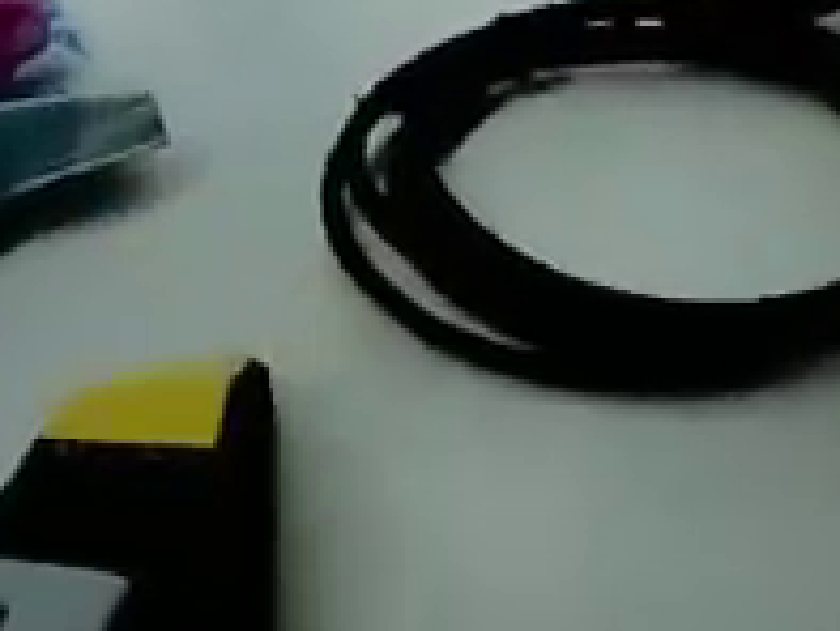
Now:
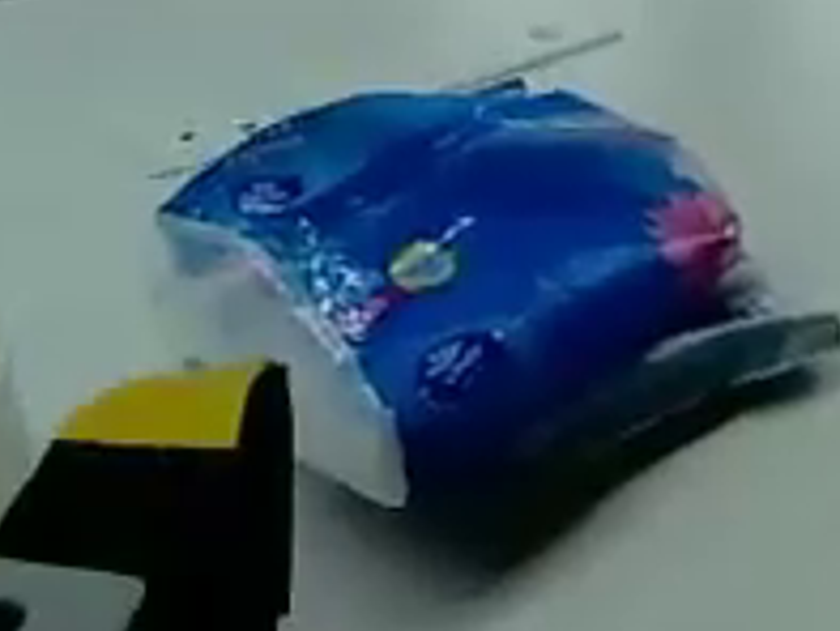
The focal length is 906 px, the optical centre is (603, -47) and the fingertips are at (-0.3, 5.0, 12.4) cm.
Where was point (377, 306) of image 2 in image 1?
out of view
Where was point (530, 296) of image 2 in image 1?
out of view
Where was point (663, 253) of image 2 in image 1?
out of view
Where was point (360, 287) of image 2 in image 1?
out of view
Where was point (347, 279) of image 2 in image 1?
out of view
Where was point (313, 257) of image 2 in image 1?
out of view
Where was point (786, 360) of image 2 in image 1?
[86, 157]
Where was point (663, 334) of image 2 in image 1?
out of view
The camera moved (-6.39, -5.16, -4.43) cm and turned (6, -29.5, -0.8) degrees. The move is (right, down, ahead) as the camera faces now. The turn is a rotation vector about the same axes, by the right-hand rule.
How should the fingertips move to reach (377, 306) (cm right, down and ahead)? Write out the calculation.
Same point in image 1: out of view, so can't triangulate
Estimated depth ≈ 18.3 cm
Right of the camera ≈ -4.9 cm
Down from the camera ≈ 7.7 cm
From the fingertips = (right, down, depth) - fingertips = (-4.9, 7.7, 18.3) - (-0.3, 5.0, 12.4) = (-4.6, 2.7, 5.9) cm
Between the fingers? no
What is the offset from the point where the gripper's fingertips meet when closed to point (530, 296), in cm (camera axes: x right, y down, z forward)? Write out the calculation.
Same point in image 1: out of view, so can't triangulate
Estimated depth ≈ 19.7 cm
Right of the camera ≈ -1.7 cm
Down from the camera ≈ 7.9 cm
From the fingertips = (right, down, depth) - fingertips = (-1.7, 7.9, 19.7) - (-0.3, 5.0, 12.4) = (-1.4, 2.9, 7.3) cm
Between the fingers? no
